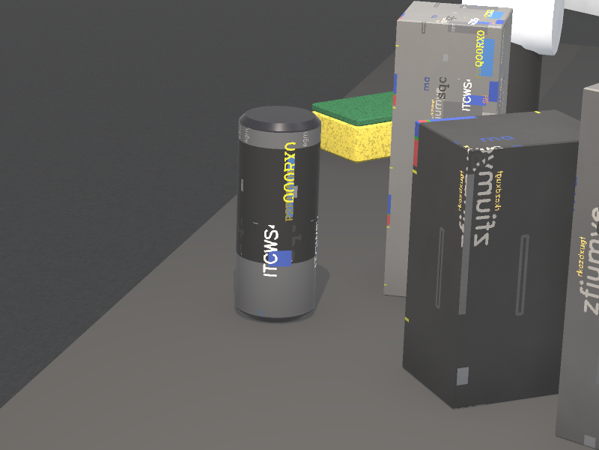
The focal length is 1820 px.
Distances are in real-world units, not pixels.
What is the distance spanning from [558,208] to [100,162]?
9.162 feet

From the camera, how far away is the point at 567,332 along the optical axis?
1.009 m

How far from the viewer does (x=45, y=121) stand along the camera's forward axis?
160.73 inches

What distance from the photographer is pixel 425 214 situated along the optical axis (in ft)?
3.511

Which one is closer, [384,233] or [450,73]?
[450,73]

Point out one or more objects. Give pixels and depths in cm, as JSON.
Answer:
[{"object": "box", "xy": [490, 255], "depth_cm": 103.9}]

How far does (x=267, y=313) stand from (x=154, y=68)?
3472 mm

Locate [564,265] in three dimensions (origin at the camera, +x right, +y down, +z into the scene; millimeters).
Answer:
(155, 23, 1062)

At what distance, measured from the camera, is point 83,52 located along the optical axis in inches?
187.39

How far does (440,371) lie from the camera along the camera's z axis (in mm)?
1071

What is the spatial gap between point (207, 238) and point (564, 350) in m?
0.403

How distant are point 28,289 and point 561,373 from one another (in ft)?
6.922

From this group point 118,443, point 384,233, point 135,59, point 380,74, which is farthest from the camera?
point 135,59

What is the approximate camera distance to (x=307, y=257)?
117.9 cm

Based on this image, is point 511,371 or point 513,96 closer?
point 511,371

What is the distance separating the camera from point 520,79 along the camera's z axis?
1.421 m

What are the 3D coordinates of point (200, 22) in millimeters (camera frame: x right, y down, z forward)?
(-282, -576, 5174)

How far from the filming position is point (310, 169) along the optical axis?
116.0cm
